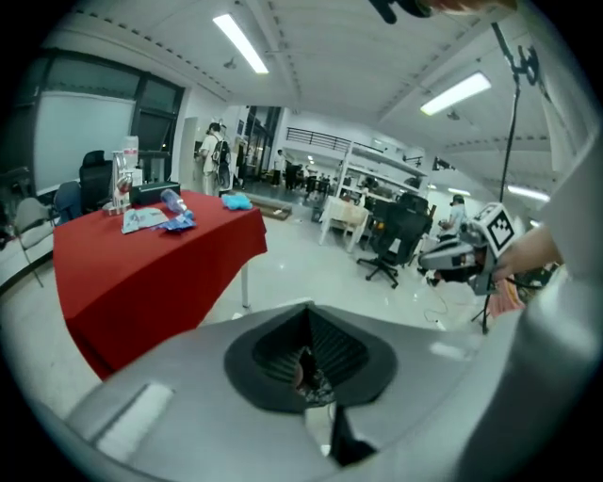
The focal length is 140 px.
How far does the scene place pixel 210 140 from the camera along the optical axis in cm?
191.2

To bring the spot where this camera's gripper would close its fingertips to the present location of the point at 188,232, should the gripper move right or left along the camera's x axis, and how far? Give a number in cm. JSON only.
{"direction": "left", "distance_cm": 34.5}

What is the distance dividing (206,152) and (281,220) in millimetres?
1933

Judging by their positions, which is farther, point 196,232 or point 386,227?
point 386,227

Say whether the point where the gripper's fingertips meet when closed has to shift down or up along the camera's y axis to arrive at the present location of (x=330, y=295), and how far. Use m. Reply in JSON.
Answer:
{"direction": "down", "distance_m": 0.529}

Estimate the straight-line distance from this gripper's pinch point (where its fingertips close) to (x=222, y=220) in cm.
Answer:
50.2

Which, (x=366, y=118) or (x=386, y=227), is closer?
(x=386, y=227)

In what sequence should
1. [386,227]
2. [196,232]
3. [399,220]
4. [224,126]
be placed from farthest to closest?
[224,126] → [386,227] → [399,220] → [196,232]

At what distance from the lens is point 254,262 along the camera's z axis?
154.9 centimetres

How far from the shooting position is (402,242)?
1416 mm

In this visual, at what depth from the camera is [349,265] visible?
1.955 m

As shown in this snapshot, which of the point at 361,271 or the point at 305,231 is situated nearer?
the point at 361,271

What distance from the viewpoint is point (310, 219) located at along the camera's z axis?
345.4 cm

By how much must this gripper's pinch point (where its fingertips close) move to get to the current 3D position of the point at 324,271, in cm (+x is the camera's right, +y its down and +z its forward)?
(25.7, 37.0, 158.4)

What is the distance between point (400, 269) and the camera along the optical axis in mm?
2152

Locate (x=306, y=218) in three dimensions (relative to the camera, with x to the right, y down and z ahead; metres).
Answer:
(0.094, -0.449, 3.478)

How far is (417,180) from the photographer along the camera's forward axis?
2627 millimetres

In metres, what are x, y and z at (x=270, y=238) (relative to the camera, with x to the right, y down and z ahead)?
(-0.493, 0.025, 2.156)

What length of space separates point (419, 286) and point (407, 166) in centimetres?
237.1

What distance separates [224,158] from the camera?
85.22 inches

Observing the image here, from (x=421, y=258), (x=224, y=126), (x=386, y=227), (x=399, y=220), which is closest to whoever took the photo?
(x=421, y=258)

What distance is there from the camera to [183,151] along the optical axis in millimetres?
2047

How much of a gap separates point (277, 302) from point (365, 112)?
162.89 inches

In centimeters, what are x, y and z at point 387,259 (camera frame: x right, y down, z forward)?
(101.8, 26.9, 154.9)

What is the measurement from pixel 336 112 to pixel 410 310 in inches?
159.04

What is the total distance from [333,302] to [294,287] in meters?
0.398

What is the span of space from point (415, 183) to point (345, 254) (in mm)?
2473
